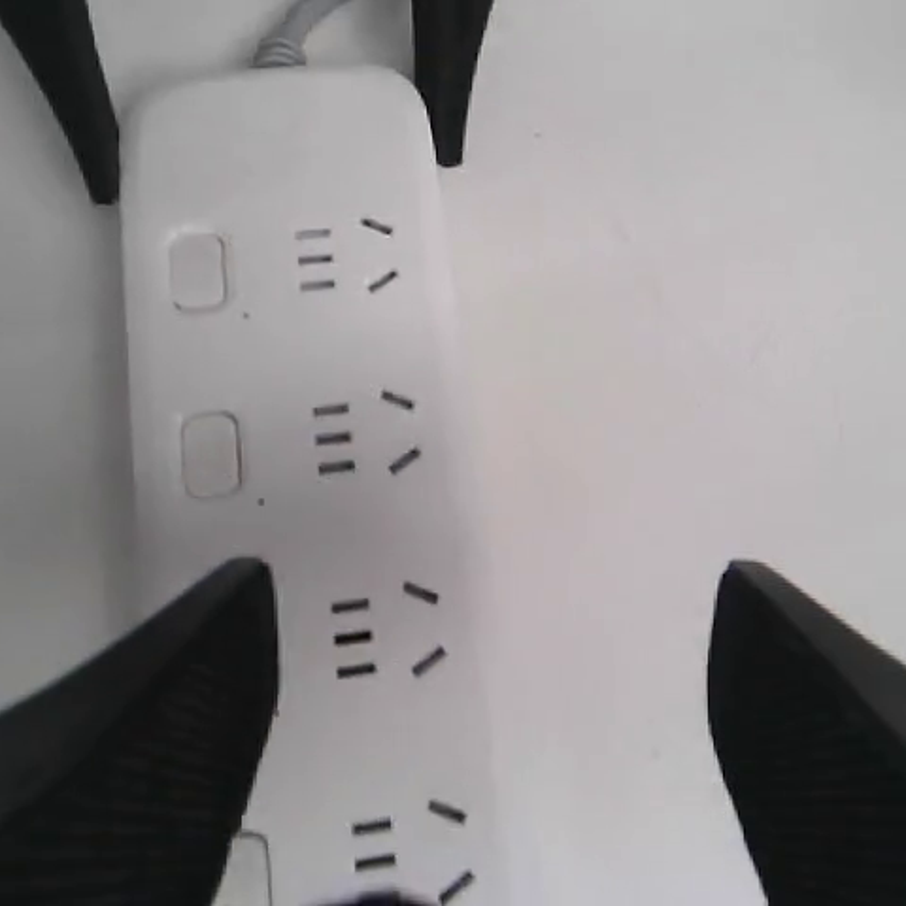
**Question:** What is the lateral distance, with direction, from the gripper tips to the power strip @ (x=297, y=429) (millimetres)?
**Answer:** left by 39

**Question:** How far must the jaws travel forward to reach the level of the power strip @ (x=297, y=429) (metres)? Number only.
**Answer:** 0.083

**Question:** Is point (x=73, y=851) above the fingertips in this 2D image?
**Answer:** no

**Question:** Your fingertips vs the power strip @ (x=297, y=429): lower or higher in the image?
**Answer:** lower

